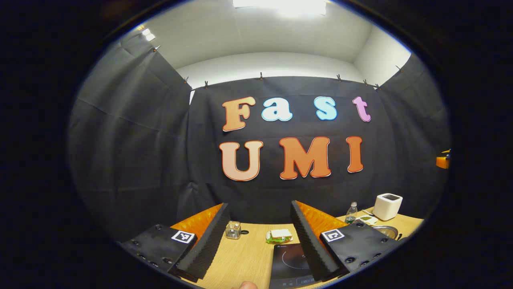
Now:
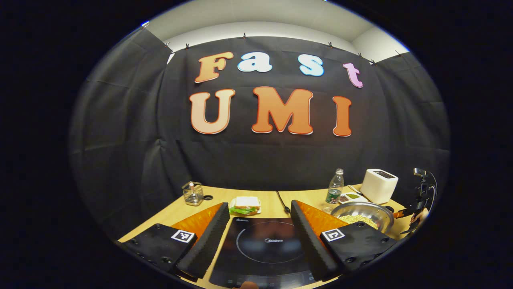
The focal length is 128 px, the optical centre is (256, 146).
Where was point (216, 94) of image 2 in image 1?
[245, 144]
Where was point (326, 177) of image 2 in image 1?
[344, 209]
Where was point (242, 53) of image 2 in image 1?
[263, 99]
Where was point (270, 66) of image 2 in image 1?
[290, 114]
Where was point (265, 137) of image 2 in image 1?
[291, 182]
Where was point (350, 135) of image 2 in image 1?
[362, 169]
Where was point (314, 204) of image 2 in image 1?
hidden
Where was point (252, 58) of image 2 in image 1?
[273, 105]
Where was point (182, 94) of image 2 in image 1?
[210, 139]
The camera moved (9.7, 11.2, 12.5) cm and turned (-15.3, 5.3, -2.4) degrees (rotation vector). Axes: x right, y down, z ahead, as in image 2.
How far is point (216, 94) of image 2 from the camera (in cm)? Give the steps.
In image 1: (245, 144)
Lens distortion: too large to triangulate
Estimated depth ≈ 69.9 cm
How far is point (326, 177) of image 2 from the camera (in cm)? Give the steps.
In image 1: (344, 209)
Lens distortion: too large to triangulate
Estimated depth ≈ 74.4 cm
